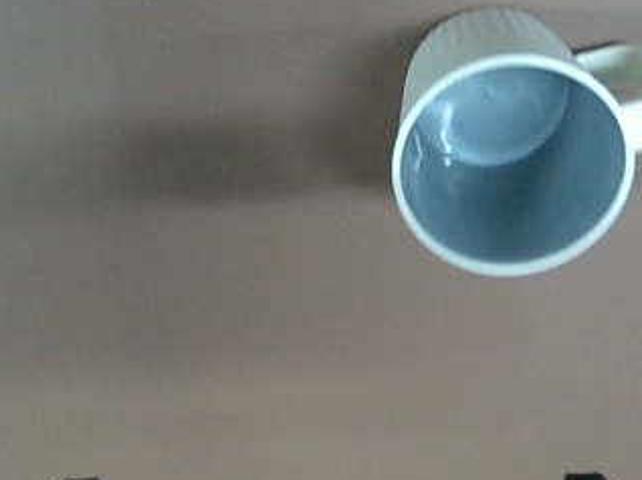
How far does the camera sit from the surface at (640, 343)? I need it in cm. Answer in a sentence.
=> The distance between the lens and the surface at (640, 343) is 40.4 cm.
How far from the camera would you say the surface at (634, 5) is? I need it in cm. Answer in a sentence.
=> The surface at (634, 5) sits 32.4 cm from the camera.
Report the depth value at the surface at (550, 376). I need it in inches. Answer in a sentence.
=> The distance from the camera to the surface at (550, 376) is 16.6 in.
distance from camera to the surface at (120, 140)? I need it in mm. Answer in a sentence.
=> Measured from the camera, the surface at (120, 140) is 384 mm away.
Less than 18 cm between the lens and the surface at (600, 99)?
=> no
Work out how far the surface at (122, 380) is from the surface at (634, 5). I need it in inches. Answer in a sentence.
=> Taking depth into account, the surface at (122, 380) and the surface at (634, 5) are 13.1 in apart.
